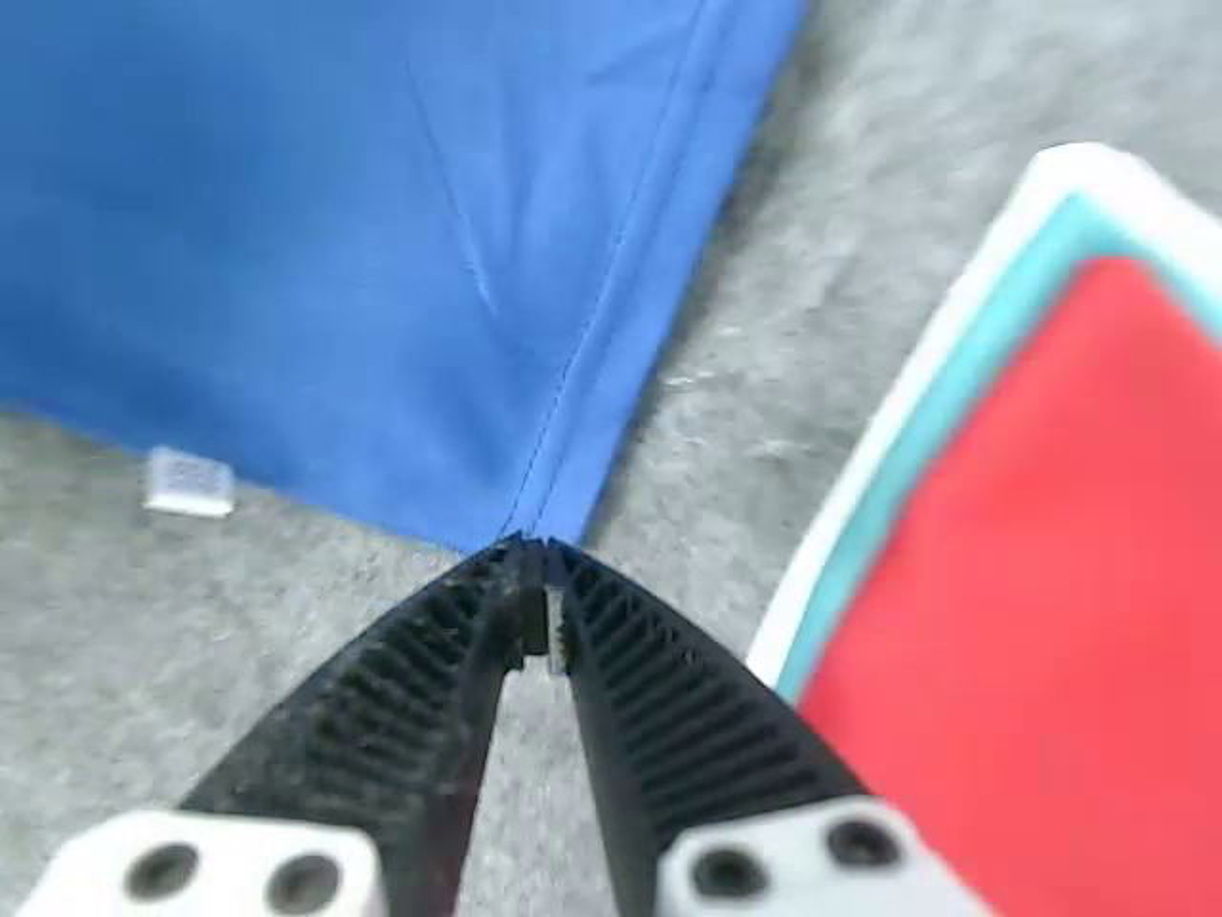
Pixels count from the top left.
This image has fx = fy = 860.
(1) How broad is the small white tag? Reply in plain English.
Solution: The breadth of the small white tag is about 0.019 meters.
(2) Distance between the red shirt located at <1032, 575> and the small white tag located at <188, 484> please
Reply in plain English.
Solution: A straight line from the red shirt located at <1032, 575> to the small white tag would be 0.176 meters long.
